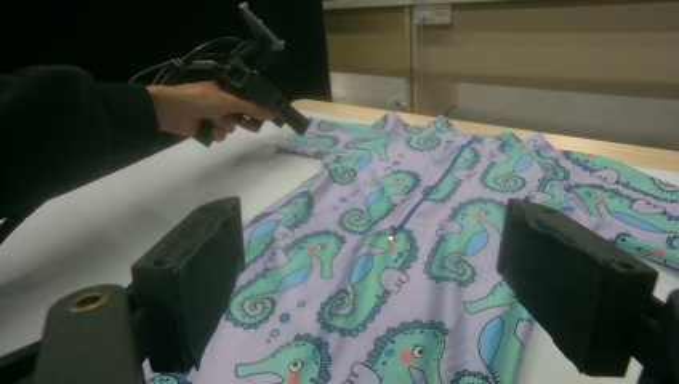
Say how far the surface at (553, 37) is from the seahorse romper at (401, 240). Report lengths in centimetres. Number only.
150

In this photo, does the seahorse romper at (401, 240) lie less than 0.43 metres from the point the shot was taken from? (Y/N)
Y

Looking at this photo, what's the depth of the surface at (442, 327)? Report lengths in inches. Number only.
9

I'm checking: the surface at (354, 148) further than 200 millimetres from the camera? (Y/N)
Y

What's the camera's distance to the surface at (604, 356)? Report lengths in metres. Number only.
0.07

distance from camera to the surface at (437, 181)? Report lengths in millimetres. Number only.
379

